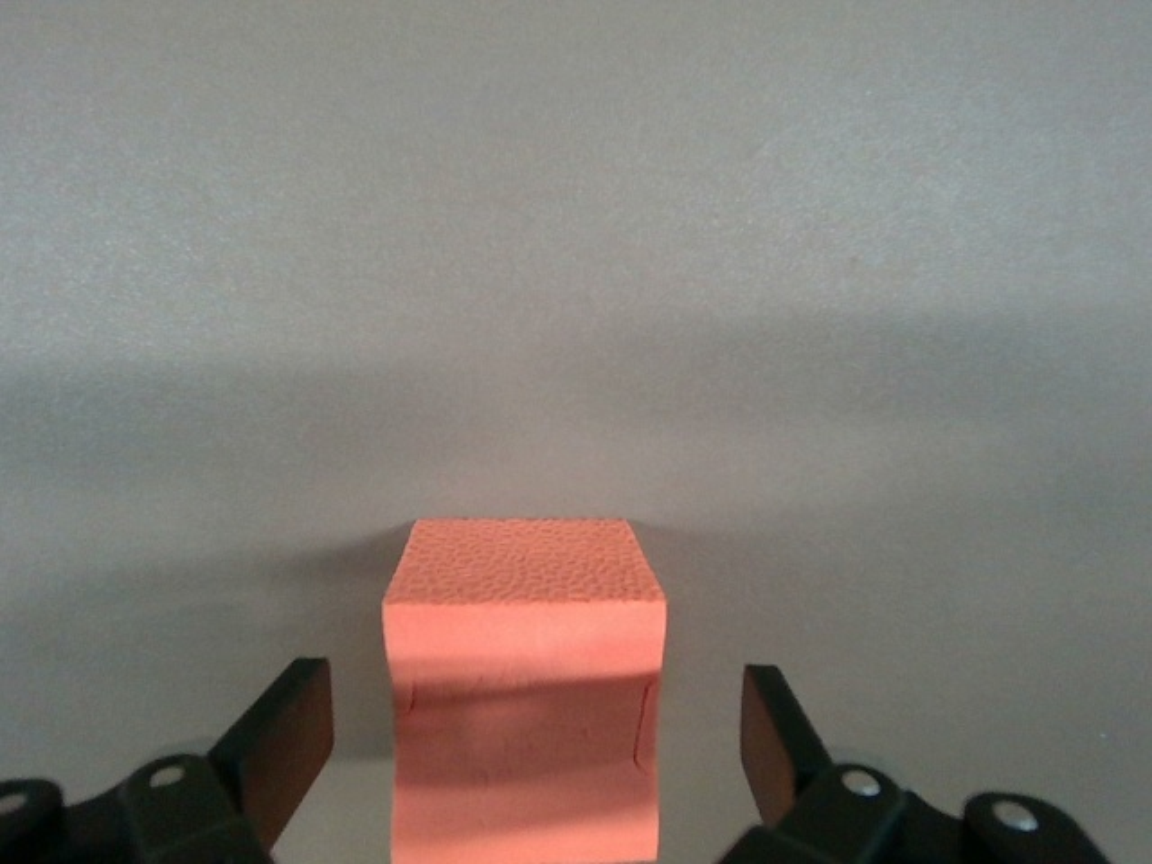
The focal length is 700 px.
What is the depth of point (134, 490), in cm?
18.3
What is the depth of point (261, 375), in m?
0.180
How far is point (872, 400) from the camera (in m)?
0.195
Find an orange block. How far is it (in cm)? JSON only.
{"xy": [526, 621], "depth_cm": 13.8}
